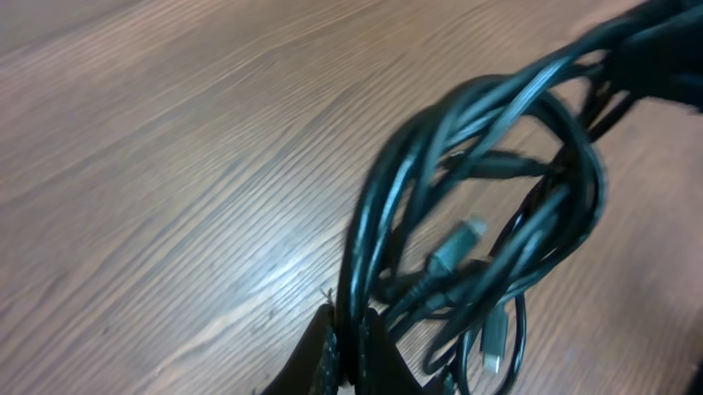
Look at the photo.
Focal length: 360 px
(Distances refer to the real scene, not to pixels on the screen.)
dist pixel (47, 328) to pixel (353, 92): 37.9 cm
pixel (668, 44) distance from viewpoint: 9.6 cm
pixel (352, 133) depth value: 41.7 cm
pixel (47, 328) distance to camera: 29.7 cm
pixel (353, 92) camera distance: 44.0 cm
depth reading for pixel (671, 136): 50.0 cm
pixel (28, 235) observed depth: 32.1 cm
